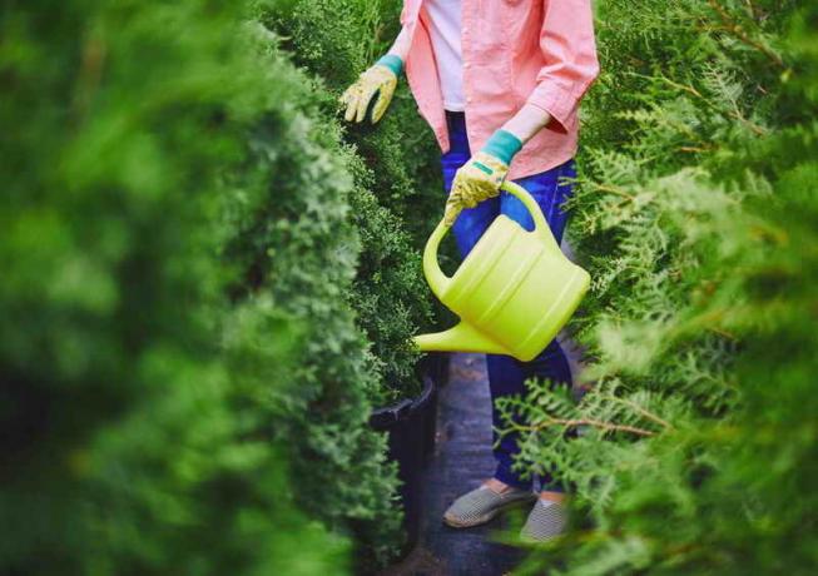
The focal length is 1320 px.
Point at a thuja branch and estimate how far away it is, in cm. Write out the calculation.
Position in the image: (583, 422)
Opposite edges: (511, 423), (655, 433)
Apparent size = √((655 - 511)² + (433 - 423)²) = 144 px
Real size ≈ 25.1 cm
Depth = focal length · real size / apparent size = 1320 · 25.1 / 144 = 230.1 cm
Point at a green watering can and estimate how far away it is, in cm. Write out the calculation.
Position in the image: (505, 288)
Opposite edges: (424, 351), (559, 247)
Apparent size = √((559 - 424)² + (351 - 247)²) = 170 px
Real size ≈ 35.1 cm
Depth = focal length · real size / apparent size = 1320 · 35.1 / 170 = 272.5 cm
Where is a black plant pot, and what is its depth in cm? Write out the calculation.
Position in the image: (410, 450)
Opposite edges: (410, 550), (424, 376)
Apparent size = √((424 - 410)² + (550 - 376)²) = 175 px
Real size ≈ 39.0 cm
Depth = focal length · real size / apparent size = 1320 · 39.0 / 175 = 294.2 cm
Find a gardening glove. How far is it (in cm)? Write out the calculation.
Position in the image: (482, 174)
Opposite edges: (445, 222), (514, 135)
Apparent size = √((514 - 445)² + (222 - 135)²) = 111 px
Real size ≈ 23.6 cm
Depth = focal length · real size / apparent size = 1320 · 23.6 / 111 = 280.6 cm
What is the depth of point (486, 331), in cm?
276.6
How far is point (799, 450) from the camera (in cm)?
192.3
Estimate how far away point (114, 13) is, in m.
1.837
